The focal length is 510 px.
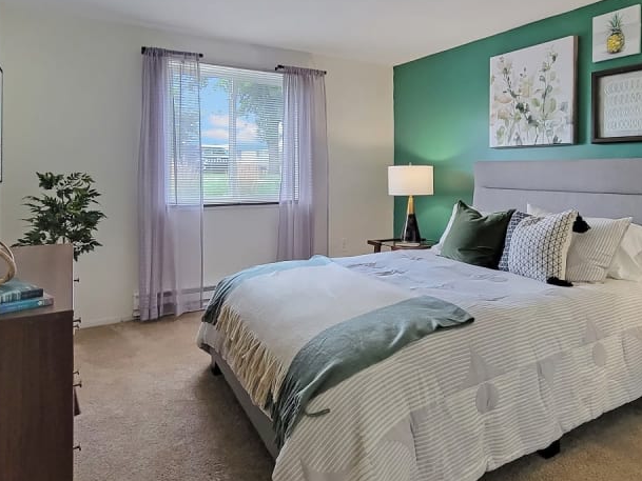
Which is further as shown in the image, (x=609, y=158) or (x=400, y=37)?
(x=400, y=37)

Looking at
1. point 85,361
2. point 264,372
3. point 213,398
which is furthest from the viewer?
point 85,361

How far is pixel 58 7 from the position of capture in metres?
3.87

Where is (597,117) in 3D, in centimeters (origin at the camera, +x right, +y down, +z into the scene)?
(186, -83, 333)

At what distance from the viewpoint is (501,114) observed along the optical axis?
4.07 m

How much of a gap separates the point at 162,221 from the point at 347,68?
236 cm

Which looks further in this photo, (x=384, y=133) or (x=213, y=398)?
(x=384, y=133)

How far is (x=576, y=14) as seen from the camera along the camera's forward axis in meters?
3.45

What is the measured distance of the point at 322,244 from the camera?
5154 millimetres

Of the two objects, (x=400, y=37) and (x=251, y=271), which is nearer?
(x=251, y=271)

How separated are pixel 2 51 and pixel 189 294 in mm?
2225

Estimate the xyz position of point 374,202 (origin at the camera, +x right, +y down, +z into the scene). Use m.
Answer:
(0.59, -0.40, 5.46)

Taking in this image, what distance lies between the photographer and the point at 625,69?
123 inches

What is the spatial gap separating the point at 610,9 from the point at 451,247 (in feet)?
6.05

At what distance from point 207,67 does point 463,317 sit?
3.45 metres

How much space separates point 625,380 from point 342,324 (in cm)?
147

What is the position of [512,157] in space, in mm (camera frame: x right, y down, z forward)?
(1546, -666, 4026)

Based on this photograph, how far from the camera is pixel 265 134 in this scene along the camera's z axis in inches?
190

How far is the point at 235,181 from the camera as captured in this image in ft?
15.6

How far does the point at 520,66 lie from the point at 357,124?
1838 millimetres

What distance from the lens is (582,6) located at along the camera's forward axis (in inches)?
134

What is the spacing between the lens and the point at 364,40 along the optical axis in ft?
14.6

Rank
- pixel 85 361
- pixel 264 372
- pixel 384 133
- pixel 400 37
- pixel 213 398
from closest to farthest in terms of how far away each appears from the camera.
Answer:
1. pixel 264 372
2. pixel 213 398
3. pixel 85 361
4. pixel 400 37
5. pixel 384 133
